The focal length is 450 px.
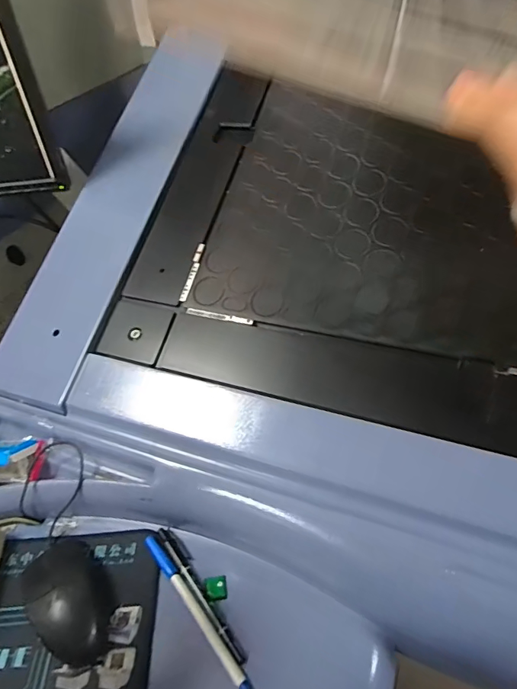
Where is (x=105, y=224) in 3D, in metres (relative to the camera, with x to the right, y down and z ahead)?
(-0.216, -0.169, 0.641)

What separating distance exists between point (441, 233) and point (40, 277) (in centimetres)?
48.7

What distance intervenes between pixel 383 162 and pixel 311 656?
1.688ft

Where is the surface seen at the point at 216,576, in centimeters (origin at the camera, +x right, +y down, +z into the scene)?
(-4.0, 22.3, 43.6)

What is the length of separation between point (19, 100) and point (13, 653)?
591 mm

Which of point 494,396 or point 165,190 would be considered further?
point 165,190

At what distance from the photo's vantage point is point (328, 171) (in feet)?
1.773

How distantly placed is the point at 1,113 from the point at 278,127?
0.344 meters

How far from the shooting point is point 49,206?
921 millimetres

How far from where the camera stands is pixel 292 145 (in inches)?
22.43

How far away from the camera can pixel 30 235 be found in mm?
1007

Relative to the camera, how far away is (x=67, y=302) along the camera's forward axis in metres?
0.625

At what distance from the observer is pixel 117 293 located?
548 millimetres

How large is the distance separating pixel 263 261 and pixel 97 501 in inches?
12.19

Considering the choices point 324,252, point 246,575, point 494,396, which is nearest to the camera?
point 494,396

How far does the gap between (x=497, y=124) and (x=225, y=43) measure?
0.600 metres

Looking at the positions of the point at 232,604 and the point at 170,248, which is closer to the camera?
the point at 232,604

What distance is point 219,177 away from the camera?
578mm

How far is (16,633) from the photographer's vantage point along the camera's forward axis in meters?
0.418

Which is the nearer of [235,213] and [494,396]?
[494,396]

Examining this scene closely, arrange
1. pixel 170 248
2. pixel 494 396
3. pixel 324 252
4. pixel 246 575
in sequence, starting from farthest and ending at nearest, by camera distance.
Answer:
pixel 170 248 > pixel 324 252 > pixel 246 575 > pixel 494 396

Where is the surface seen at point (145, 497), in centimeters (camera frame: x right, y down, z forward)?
(-11.2, 15.1, 44.9)

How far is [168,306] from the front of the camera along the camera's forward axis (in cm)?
51.9
